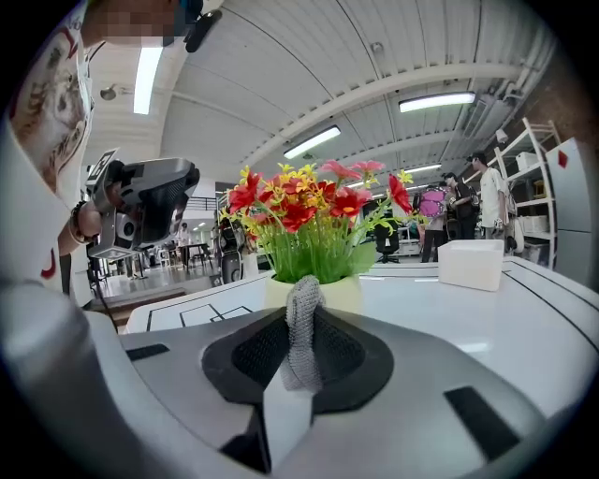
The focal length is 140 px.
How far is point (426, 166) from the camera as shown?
10.551 ft

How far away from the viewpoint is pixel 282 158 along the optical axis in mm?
3380

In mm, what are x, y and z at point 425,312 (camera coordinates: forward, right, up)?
(160, 188, -112)

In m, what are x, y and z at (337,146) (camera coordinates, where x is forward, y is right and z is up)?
(3.058, 0.866, 2.253)

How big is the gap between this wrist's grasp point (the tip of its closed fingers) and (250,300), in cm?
22.3

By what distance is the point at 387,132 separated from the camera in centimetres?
242.8

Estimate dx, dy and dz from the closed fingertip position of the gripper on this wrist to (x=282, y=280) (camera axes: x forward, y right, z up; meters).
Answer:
(0.043, -0.015, 0.007)

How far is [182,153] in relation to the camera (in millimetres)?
2219

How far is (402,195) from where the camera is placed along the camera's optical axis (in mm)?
101

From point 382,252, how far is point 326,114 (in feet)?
9.108

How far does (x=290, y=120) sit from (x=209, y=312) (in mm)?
2910

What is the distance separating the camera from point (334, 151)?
3.267 meters

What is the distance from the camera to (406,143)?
8.582 ft

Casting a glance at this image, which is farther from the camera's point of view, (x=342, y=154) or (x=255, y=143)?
(x=342, y=154)

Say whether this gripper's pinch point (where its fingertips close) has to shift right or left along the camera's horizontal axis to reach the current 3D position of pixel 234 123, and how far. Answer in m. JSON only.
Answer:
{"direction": "left", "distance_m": 1.160}

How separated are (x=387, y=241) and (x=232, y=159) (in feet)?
13.280

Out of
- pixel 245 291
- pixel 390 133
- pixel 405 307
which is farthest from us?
pixel 390 133

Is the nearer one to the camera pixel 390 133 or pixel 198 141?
pixel 198 141

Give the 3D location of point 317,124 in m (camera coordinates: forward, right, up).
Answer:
(2.274, 0.301, 2.172)

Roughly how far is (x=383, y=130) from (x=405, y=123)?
0.515 m

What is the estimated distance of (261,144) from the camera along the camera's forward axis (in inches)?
105.78

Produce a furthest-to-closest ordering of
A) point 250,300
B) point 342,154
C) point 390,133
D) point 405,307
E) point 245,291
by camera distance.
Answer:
point 342,154 → point 390,133 → point 245,291 → point 250,300 → point 405,307

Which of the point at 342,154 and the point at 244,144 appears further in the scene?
the point at 342,154

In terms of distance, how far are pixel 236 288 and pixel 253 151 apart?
342.8cm

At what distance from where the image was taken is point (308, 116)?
1.951m

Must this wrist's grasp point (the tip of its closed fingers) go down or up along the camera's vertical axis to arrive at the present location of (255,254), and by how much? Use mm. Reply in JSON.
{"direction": "down", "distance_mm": 160}

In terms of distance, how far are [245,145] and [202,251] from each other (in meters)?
3.532
